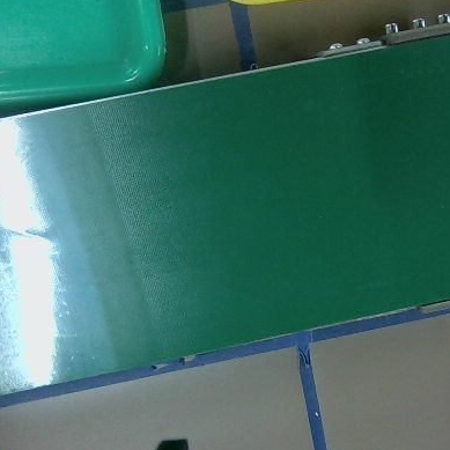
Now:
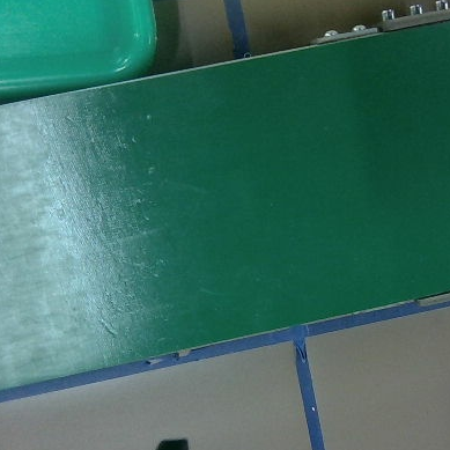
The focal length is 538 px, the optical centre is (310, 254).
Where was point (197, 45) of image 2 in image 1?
[205, 56]
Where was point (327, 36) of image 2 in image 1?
[333, 49]
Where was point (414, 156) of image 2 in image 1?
[417, 166]
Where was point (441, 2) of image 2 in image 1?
[443, 16]
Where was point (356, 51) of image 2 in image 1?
[361, 63]
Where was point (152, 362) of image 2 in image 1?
[158, 367]
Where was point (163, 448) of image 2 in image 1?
on the gripper
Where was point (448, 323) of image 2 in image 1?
out of view
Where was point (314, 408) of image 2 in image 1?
[317, 414]
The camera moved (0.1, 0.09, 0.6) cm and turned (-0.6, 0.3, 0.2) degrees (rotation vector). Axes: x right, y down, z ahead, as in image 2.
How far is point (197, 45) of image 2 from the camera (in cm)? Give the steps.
In image 1: (205, 56)
Lens distortion: small
With the camera's turn undone = (205, 56) rotated by (0.6, -0.3, -0.2) degrees = (201, 50)
Parallax in y = 50 - 45 = 5 px, too small to triangulate
Depth by eye ~ 32.5 cm
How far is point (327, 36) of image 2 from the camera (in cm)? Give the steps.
In image 1: (333, 49)
Lens distortion: small
With the camera's turn undone = (333, 49) rotated by (0.6, -0.3, -0.2) degrees = (330, 42)
Parallax in y = 42 - 36 = 6 px, too small to triangulate
Depth by eye ~ 27.0 cm
